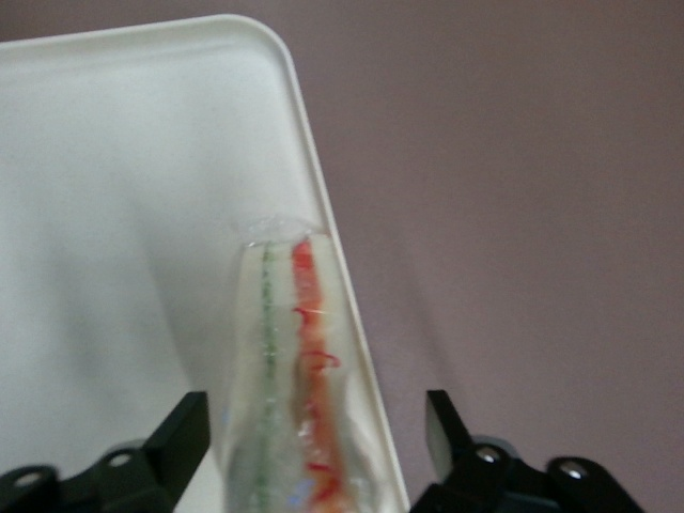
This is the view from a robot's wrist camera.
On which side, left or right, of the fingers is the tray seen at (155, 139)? The answer is left.
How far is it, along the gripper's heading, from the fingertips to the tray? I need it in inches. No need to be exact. 3 inches in the pointing direction.
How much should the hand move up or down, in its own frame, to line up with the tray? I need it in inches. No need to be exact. Jog 4 inches up.
